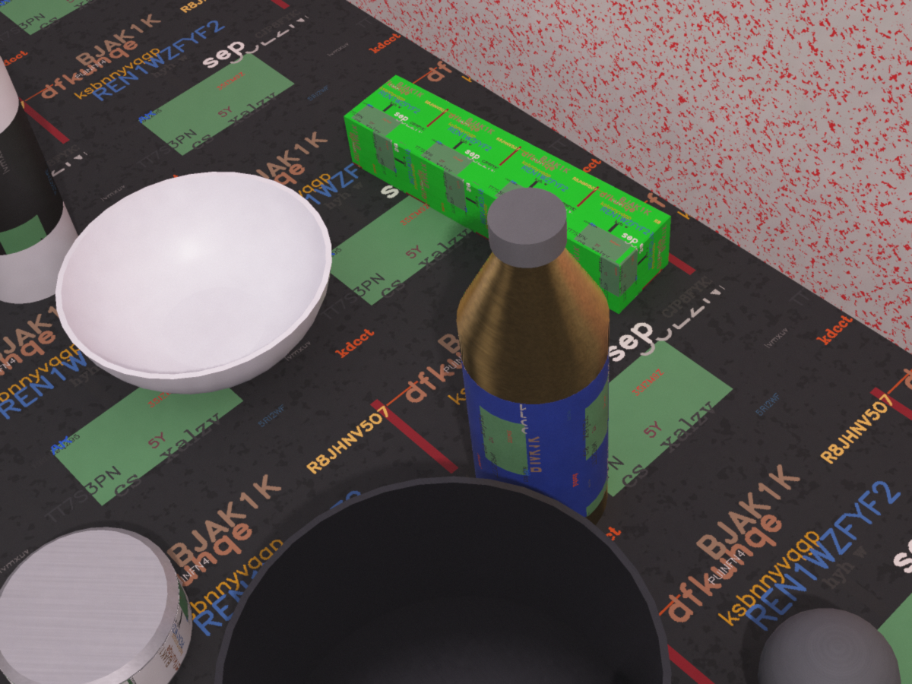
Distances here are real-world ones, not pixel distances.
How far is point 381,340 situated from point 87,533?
18.9 centimetres

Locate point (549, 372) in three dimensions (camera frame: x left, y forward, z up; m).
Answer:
(-0.037, 0.535, -0.012)

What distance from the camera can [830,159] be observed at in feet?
2.723

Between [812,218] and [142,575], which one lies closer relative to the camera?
[142,575]

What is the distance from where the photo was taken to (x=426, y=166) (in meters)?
0.761

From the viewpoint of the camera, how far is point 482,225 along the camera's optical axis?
76.1 centimetres

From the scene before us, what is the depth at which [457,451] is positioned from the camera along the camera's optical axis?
678 mm

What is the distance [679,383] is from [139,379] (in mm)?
272

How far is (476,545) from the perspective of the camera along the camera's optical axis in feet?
1.926

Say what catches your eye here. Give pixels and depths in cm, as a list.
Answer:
- bowl (195, 282): 75.9 cm

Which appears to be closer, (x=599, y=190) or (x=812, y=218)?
(x=599, y=190)

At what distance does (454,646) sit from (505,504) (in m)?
0.088

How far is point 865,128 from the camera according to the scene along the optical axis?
792 mm

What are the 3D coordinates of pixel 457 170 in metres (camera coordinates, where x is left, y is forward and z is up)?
(-0.001, 0.749, 0.095)

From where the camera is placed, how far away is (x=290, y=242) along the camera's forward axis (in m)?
0.744

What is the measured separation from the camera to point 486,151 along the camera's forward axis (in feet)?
2.484

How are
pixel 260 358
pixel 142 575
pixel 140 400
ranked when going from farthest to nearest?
pixel 140 400, pixel 260 358, pixel 142 575

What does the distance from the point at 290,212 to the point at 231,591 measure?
21.5 centimetres
